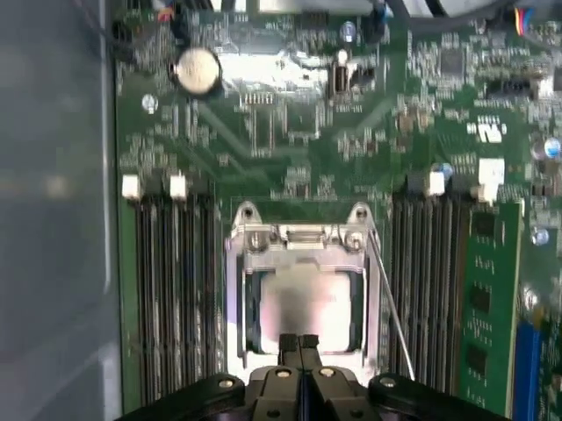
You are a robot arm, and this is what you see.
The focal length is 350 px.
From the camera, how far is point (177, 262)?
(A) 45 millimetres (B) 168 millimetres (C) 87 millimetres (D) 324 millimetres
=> (B)
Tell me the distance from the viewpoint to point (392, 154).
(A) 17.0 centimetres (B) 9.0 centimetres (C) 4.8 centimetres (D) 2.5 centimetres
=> (A)
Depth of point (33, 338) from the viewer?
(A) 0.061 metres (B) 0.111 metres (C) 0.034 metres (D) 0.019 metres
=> (B)
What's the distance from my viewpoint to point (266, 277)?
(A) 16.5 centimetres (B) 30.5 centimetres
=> (A)
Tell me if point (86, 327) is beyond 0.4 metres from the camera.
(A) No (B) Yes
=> (A)
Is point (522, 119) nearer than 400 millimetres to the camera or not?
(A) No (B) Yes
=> (B)
